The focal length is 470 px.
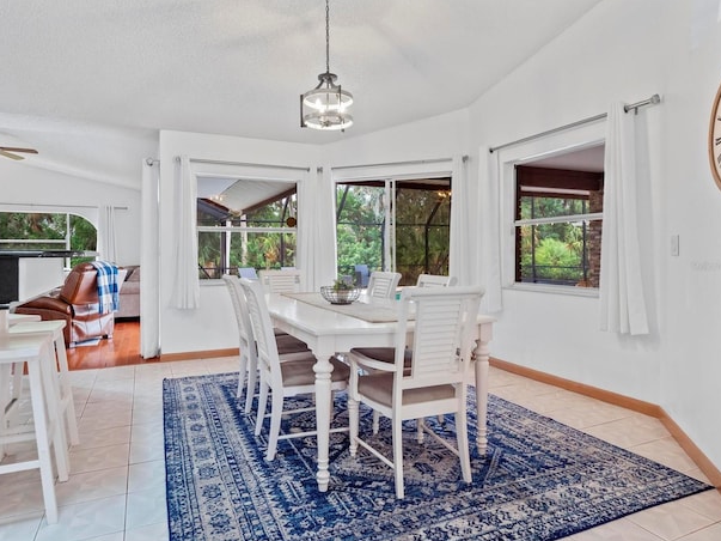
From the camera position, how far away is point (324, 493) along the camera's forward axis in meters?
2.06

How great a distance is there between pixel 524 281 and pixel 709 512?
2.50m

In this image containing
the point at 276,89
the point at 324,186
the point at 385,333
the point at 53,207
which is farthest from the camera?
the point at 53,207

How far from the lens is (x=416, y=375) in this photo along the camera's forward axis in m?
2.07

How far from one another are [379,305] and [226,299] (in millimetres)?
2596

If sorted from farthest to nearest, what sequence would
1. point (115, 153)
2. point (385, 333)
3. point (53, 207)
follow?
point (53, 207) > point (115, 153) > point (385, 333)

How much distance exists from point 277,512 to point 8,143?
25.2ft

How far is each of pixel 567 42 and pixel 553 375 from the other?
2.56m

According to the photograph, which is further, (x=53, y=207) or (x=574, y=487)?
(x=53, y=207)

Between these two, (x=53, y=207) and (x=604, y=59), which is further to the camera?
(x=53, y=207)

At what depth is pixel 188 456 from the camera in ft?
8.01

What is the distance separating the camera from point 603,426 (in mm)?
2877

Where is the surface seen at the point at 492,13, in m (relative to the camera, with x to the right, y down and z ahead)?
(0.86, -1.69, 3.08)

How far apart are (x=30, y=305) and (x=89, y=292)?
1.94 ft

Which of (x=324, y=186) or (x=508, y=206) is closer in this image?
(x=508, y=206)

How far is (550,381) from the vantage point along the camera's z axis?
12.4 ft

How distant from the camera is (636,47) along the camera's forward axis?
9.95 ft

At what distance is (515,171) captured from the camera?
430 centimetres

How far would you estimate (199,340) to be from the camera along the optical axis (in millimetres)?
4816

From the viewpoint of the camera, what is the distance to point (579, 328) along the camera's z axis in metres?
3.53

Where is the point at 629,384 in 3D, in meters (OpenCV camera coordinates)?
(1.80, 0.76, 3.17)

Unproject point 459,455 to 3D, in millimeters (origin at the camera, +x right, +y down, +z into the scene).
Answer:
(458, 854, 2184)

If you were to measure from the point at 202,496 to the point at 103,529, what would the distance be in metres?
0.39
